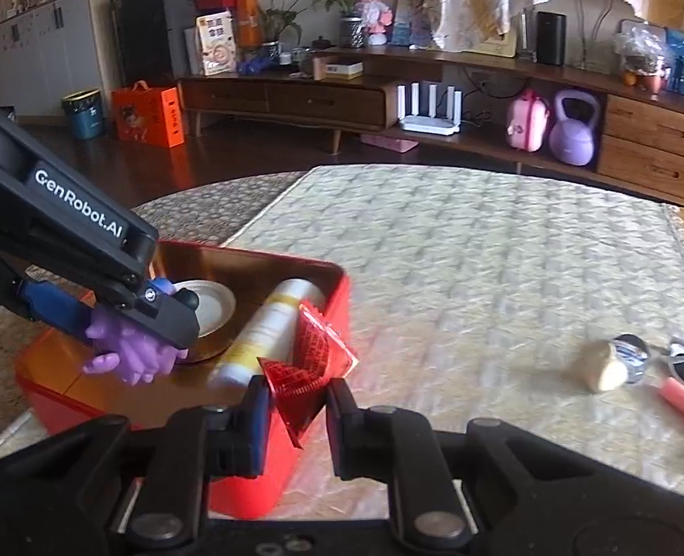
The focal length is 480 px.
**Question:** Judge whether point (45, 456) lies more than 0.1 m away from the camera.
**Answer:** no

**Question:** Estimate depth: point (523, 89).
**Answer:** 1.64 m

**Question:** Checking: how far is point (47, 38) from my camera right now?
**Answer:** 2.61 m

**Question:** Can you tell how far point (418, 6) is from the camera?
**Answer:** 1.79 m

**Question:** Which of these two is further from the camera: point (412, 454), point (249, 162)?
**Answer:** point (249, 162)

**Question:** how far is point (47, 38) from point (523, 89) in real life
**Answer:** 3.08 m

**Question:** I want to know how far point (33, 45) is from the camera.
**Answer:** 2.73 m

